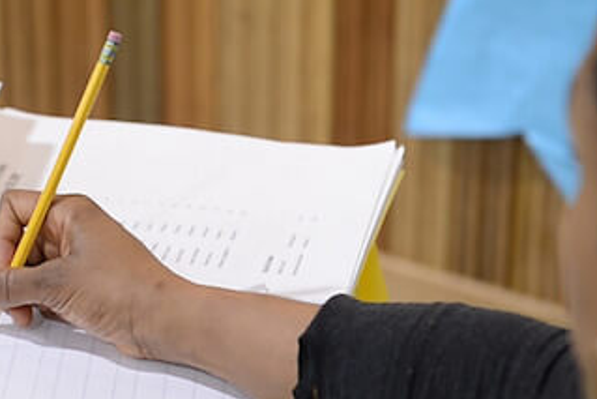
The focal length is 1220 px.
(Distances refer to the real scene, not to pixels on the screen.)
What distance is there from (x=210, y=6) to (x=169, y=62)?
0.55ft

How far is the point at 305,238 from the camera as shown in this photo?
100 cm

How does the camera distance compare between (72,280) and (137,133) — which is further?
(137,133)

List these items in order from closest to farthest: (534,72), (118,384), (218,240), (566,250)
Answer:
1. (566,250)
2. (118,384)
3. (218,240)
4. (534,72)

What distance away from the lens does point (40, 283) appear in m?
0.86

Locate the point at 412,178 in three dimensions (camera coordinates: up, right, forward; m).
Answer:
(0.04, 0.20, 2.12)

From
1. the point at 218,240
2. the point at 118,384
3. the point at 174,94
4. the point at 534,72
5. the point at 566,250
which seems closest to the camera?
the point at 566,250

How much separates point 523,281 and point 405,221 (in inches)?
9.2

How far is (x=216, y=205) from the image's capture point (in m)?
1.05

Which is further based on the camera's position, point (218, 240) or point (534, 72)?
point (534, 72)

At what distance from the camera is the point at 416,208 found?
215 cm

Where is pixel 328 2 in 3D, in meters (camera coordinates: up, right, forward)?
(0.34, 0.05, 2.12)

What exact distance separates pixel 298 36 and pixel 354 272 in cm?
127

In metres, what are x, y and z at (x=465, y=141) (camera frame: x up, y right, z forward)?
(0.10, 0.28, 2.04)

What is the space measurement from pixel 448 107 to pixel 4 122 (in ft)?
3.21

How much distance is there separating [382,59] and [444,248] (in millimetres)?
347

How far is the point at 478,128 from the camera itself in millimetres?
1980

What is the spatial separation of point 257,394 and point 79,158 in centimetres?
37

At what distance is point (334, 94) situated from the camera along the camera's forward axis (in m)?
2.18

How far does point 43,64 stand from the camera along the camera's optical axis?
2286 mm

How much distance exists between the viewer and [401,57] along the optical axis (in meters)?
2.08

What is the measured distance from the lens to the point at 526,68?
6.19 ft
